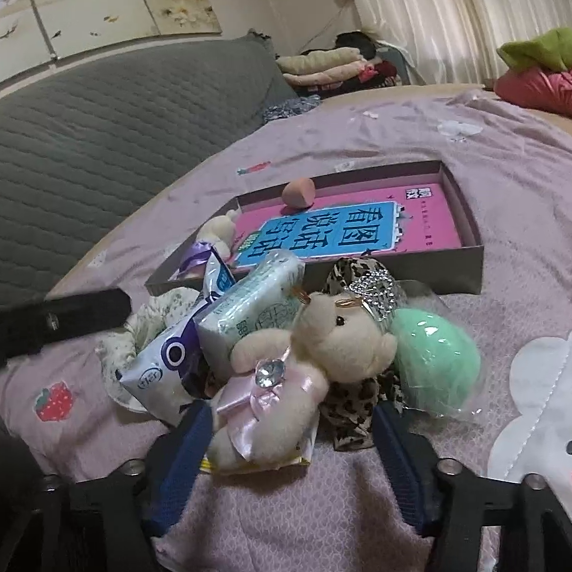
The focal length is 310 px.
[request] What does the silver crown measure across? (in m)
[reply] 0.022
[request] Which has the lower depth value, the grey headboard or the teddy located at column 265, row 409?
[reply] teddy
